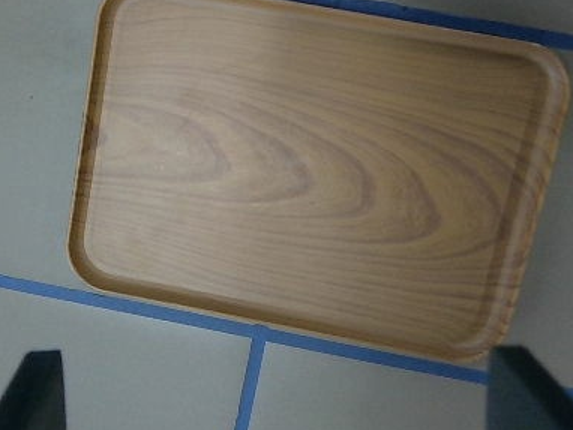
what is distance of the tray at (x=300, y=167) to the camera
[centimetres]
47.1 centimetres
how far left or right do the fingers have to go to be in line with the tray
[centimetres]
Right: 4.4 centimetres
